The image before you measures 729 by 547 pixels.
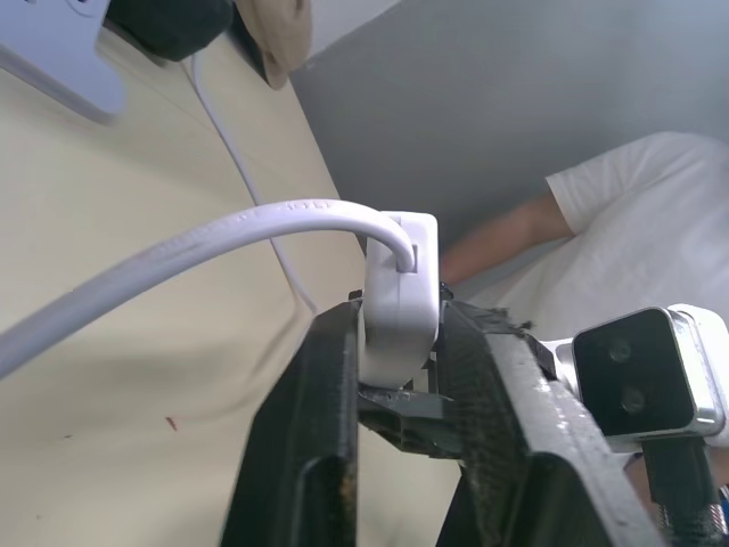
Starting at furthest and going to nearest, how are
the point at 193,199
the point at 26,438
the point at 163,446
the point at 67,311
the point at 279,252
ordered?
the point at 279,252 > the point at 193,199 > the point at 163,446 > the point at 26,438 > the point at 67,311

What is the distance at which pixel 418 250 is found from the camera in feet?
0.311

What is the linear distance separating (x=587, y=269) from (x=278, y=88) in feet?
1.791

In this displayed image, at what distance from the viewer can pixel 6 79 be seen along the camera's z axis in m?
0.192

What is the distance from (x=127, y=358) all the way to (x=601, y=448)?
0.597 ft

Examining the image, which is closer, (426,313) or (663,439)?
(426,313)

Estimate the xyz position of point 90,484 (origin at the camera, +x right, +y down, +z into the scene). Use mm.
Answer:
(-92, 70, 148)

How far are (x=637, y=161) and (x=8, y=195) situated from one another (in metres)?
0.826

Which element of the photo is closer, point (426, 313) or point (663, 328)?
point (426, 313)

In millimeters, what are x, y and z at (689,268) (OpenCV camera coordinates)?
(460, -10, 628)

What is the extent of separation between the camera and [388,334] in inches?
3.68

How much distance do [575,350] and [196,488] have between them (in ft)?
0.562

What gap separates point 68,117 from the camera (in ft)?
0.714

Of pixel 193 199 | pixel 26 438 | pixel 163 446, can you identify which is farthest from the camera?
pixel 193 199

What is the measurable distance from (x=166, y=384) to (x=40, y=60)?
15.8cm

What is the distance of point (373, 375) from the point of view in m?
0.116

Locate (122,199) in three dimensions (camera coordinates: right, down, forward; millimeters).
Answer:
(-124, -38, 227)

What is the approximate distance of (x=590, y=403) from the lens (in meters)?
0.176

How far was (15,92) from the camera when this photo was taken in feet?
0.632

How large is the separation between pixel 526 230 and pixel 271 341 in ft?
2.031

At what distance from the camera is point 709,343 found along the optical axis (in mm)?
166

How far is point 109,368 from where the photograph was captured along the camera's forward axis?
17.6 centimetres

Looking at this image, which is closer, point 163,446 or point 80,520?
point 80,520
